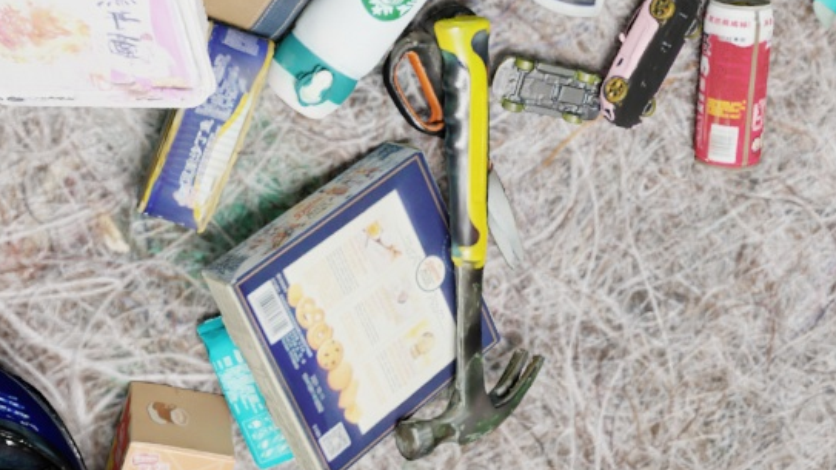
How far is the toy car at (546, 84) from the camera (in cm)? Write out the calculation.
Edge pixels: (492, 79), (602, 102)
Physical size across the view: about 8.5 cm
Size in the image = sqrt((602 - 492)^2 + (102 - 79)^2) = 112 px
Focal length: about 1410 px
Depth = focal length * physical size / size in the image = 1410 * 8.5 / 112 = 107.0 cm
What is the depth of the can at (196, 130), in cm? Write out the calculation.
Edge pixels: (247, 31), (168, 221)
Physical size across the view: about 14.5 cm
Size in the image = sqrt((247 - 168)^2 + (221 - 31)^2) = 206 px
Depth = focal length * physical size / size in the image = 1410 * 14.5 / 206 = 99.2 cm
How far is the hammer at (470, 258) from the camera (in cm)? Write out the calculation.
Edge pixels: (458, 14), (470, 443)
Physical size across the view: about 31.6 cm
Size in the image = sqrt((470 - 458)^2 + (443 - 14)^2) = 429 px
Depth = focal length * physical size / size in the image = 1410 * 31.6 / 429 = 103.9 cm
